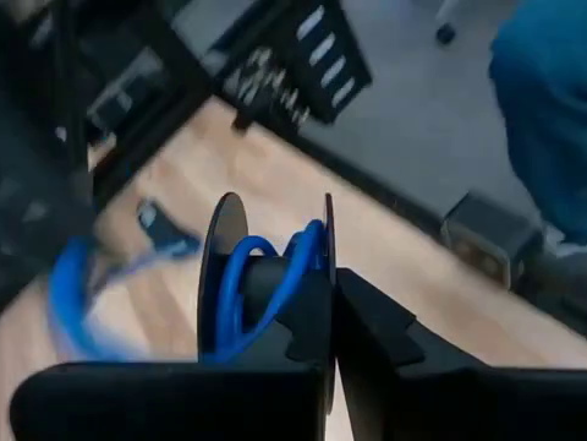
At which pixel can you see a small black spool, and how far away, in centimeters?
(259, 288), 11.0 centimeters

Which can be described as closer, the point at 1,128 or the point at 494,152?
the point at 1,128

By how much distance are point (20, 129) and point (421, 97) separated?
1.471 meters

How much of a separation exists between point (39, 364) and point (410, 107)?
1.324m

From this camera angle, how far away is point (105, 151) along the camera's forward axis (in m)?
0.569

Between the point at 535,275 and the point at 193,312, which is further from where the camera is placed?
the point at 193,312

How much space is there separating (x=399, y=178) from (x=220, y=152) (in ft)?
2.946

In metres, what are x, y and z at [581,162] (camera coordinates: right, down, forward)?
(0.445, -0.090, 0.614)

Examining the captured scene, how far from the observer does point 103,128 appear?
0.592m

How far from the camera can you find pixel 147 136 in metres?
0.541

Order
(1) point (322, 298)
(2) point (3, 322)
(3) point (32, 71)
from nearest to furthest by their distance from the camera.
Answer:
(1) point (322, 298)
(3) point (32, 71)
(2) point (3, 322)

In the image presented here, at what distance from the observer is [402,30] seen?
166.4 cm

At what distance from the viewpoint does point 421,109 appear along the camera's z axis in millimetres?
1375

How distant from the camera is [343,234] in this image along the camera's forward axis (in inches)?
12.91

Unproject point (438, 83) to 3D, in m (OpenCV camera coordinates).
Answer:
(0.512, -0.481, 1.405)

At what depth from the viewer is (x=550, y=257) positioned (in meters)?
0.205

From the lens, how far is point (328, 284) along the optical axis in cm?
9.2

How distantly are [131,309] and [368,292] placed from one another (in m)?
0.374
